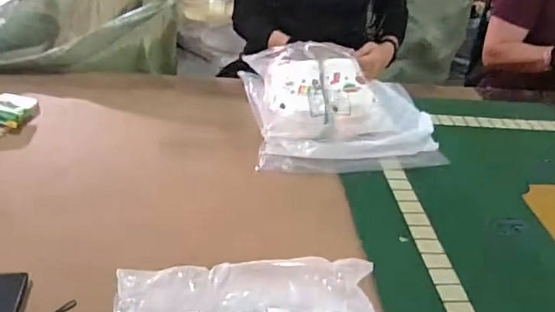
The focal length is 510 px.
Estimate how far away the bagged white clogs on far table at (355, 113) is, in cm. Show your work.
Endpoints: (257, 167), (442, 154)
True size ≈ 37.8 cm
Size in the image = √((442 - 257)² + (167 - 154)²) = 185 px
Depth = focal length × true size / size in the image = 510 × 37.8 / 185 = 104.2 cm
